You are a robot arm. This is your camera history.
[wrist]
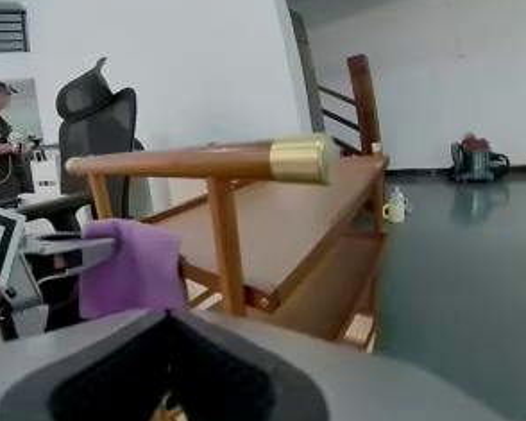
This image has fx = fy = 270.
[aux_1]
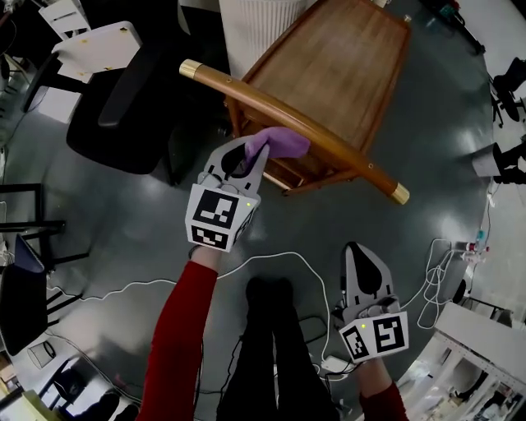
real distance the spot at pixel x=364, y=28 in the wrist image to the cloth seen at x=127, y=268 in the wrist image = 3.53 metres.
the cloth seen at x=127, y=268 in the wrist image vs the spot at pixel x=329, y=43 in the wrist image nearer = The cloth seen at x=127, y=268 in the wrist image.
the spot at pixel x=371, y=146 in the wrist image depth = 2.11 metres.
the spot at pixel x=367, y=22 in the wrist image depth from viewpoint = 2.73 metres.
